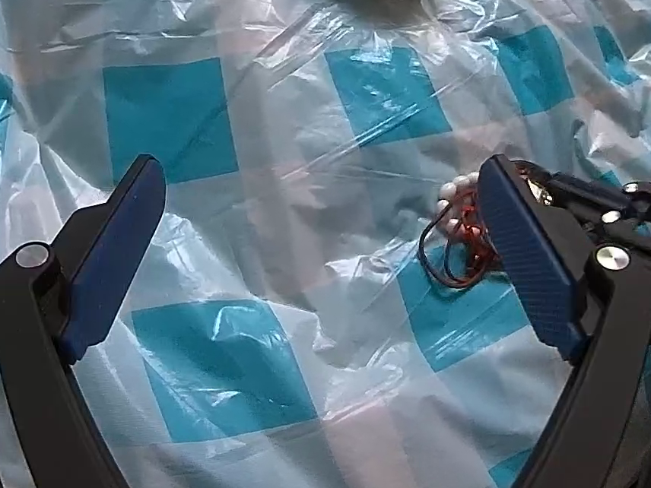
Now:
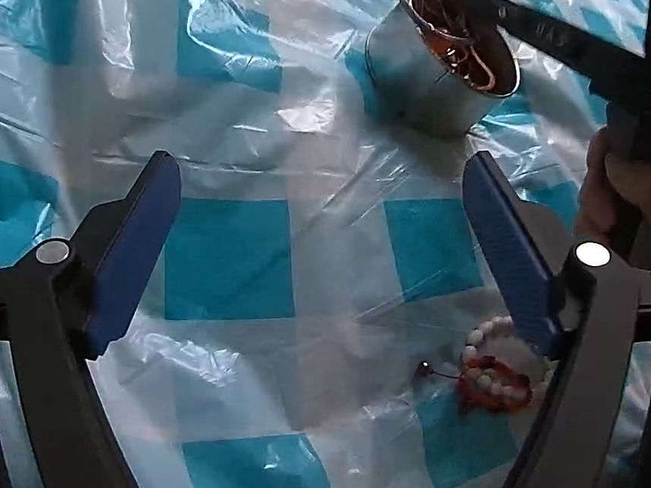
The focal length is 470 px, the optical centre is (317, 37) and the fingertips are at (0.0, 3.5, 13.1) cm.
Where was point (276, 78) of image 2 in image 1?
out of view
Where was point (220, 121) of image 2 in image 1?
out of view
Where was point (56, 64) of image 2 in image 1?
out of view
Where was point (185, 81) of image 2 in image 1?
out of view
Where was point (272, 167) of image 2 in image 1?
[202, 30]
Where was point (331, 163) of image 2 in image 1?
[259, 18]
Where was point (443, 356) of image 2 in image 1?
[413, 210]
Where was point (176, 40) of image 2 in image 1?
out of view
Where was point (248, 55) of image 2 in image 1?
out of view
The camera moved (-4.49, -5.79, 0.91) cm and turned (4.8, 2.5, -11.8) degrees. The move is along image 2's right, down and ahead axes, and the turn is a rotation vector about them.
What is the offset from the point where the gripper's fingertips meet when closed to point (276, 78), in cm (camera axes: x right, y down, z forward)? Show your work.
In image 1: out of view, so can't triangulate
Depth: about 23.8 cm
Right of the camera = (x - centre x) * depth / focal length = (276 - 317) * 23.8 / 470 = -2.1 cm
Down from the camera = (y - centre y) * depth / focal length = (78 - 37) * 23.8 / 470 = 2.1 cm
From the fingertips = (right, down, depth) - fingertips = (-2.1, 2.1, 23.8) - (0.0, 3.5, 13.1) = (-2.1, -1.4, 10.7) cm
Between the fingers? no
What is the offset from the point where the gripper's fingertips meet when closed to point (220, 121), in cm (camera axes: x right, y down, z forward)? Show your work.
In image 1: out of view, so can't triangulate
Depth: about 21.0 cm
Right of the camera: about -4.4 cm
Down from the camera: about 3.9 cm
From the fingertips = (right, down, depth) - fingertips = (-4.4, 3.9, 21.0) - (0.0, 3.5, 13.1) = (-4.4, 0.4, 7.9) cm
Between the fingers? no
